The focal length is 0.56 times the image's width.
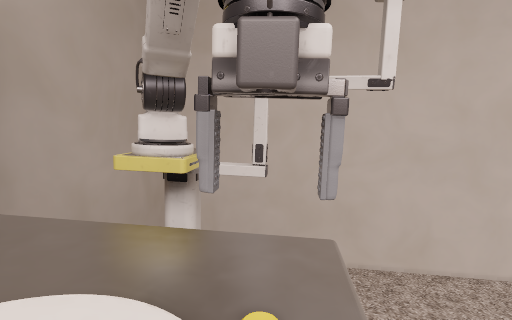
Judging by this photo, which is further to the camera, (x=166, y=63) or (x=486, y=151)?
(x=486, y=151)

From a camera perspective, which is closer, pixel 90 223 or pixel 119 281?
pixel 119 281

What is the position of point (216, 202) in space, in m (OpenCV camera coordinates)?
(-0.318, 0.342, 2.366)

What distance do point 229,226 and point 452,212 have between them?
1.685m

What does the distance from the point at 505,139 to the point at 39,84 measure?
2.749 m

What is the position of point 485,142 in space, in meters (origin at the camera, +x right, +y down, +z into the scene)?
(1.631, -0.124, 2.087)

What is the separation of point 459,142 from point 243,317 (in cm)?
237.1

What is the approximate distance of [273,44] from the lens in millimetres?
147

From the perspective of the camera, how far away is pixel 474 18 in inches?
78.86

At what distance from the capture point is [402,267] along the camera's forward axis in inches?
88.88

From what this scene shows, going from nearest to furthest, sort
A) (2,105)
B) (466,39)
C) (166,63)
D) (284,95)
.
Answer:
(284,95) < (166,63) < (2,105) < (466,39)

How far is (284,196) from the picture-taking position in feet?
7.536

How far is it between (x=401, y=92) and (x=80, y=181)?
2.085 meters

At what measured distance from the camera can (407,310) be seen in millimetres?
1788

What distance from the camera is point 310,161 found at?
88.28 inches

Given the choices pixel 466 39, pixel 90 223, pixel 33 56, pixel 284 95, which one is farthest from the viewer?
pixel 466 39

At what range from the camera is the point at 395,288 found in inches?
79.90

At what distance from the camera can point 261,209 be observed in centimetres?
233.0

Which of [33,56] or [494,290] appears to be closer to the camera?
[33,56]

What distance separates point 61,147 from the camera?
1.220 metres

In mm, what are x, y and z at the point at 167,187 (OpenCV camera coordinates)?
(-235, 73, 781)

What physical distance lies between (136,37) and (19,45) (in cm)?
82.8

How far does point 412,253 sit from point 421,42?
1.546 meters
